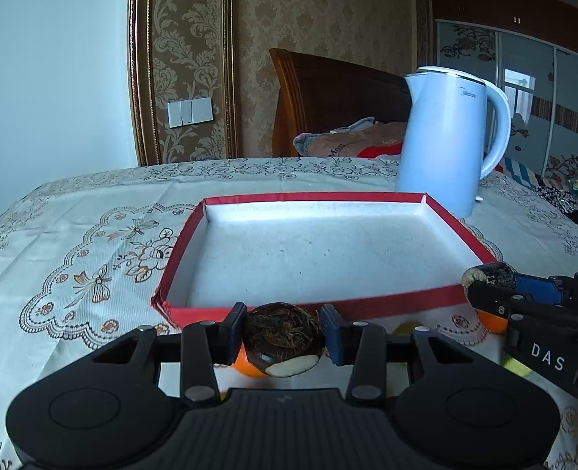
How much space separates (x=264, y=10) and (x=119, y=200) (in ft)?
3.595

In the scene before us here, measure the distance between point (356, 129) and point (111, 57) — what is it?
1194 millimetres

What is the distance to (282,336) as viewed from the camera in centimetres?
12.6

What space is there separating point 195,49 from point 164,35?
0.436ft

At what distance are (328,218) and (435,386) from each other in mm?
324

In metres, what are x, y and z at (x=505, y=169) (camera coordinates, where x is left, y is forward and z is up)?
(-1.506, 1.520, 0.463)

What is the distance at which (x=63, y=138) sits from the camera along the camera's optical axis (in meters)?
0.666

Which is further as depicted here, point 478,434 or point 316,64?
point 316,64

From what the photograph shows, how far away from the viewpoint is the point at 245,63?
1.032 meters

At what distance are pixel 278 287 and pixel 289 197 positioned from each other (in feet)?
0.467

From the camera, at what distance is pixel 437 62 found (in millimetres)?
2736

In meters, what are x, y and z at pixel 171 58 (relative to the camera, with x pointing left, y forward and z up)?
(0.391, 0.764, 0.599)

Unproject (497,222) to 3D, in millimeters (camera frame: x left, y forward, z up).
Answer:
(-358, 391, 23)

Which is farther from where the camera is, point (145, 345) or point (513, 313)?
point (513, 313)

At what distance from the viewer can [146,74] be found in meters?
0.720

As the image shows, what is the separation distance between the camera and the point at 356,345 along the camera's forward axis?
100 millimetres

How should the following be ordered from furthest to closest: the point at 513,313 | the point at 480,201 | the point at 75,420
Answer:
1. the point at 480,201
2. the point at 513,313
3. the point at 75,420

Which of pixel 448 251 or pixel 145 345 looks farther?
pixel 448 251

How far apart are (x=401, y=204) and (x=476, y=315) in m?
0.200

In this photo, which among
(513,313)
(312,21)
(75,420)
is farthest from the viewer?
(312,21)

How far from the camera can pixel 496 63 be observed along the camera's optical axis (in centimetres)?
222.2

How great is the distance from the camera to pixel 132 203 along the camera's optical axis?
0.437 meters

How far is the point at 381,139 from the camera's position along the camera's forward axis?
1.296m
